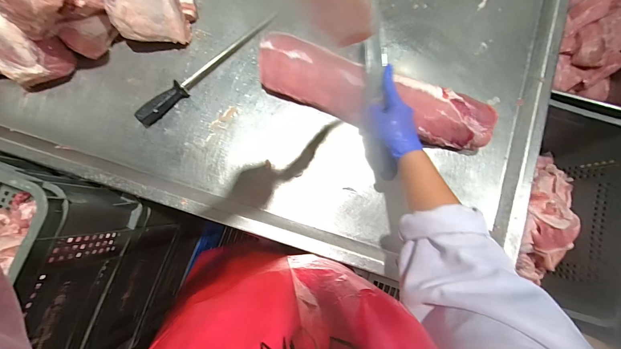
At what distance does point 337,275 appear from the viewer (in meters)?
0.39

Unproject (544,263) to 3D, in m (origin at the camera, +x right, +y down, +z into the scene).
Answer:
(0.702, 0.267, 0.835)

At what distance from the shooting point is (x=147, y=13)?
1.922 feet

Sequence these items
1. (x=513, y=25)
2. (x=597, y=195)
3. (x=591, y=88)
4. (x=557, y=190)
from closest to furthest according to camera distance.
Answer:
(x=513, y=25)
(x=597, y=195)
(x=557, y=190)
(x=591, y=88)

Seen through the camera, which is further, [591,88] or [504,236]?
[591,88]

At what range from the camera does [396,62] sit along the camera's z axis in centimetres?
64.6

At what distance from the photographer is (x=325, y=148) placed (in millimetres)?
621

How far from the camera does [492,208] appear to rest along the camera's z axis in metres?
0.59

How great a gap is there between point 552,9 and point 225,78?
757 millimetres

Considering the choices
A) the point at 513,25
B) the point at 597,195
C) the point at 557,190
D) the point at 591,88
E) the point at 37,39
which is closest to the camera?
the point at 37,39

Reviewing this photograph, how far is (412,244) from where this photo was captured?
0.43 metres

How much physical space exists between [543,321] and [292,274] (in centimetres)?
27.6

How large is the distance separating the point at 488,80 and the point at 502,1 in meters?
0.19

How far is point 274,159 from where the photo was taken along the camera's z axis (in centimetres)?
61.3

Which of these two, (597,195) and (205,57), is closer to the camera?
(205,57)

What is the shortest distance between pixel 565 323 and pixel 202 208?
56.6cm

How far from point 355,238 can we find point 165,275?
70.2 cm

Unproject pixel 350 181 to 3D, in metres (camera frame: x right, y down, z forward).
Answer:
(0.087, 0.015, 0.610)

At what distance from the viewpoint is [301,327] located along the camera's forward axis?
26.3 cm

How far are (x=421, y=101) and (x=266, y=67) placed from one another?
1.073ft

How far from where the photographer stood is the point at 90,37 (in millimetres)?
624

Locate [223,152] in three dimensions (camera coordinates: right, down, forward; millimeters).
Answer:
(-191, -48, 614)

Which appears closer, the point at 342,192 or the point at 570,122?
the point at 342,192
